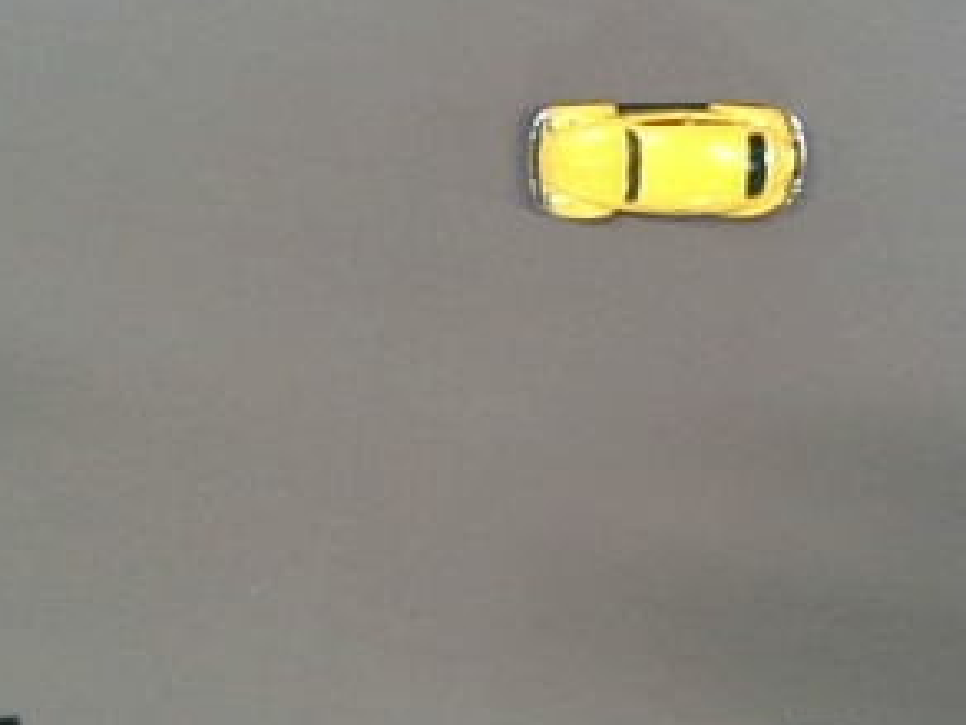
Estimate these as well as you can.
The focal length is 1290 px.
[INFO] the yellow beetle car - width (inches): 1.8
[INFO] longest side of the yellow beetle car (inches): 4.4
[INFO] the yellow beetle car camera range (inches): 20.2
